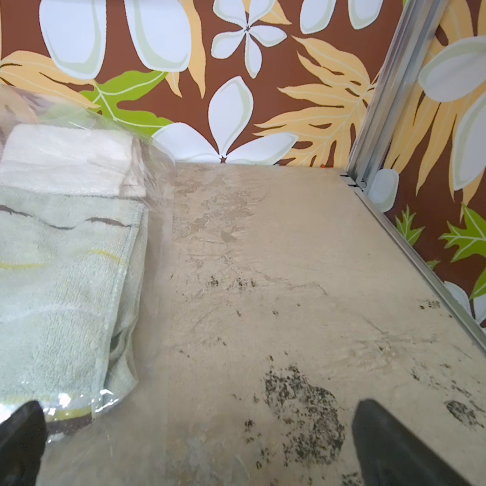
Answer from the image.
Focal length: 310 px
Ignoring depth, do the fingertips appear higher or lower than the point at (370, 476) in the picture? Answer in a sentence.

In the picture, the fingertips appear higher than the point at (370, 476).

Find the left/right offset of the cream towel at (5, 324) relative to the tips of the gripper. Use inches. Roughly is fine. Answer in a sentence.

Relative to the jaws, the side-to-side position of the cream towel at (5, 324) is 5 inches left.

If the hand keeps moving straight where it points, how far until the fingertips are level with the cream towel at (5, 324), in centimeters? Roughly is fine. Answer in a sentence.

Only counting the approach direction, the cream towel at (5, 324) is forward of the fingertip plane by 9 centimeters.

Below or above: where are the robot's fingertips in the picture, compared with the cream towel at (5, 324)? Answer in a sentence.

The robot's fingertips appear below the cream towel at (5, 324) in the picture.

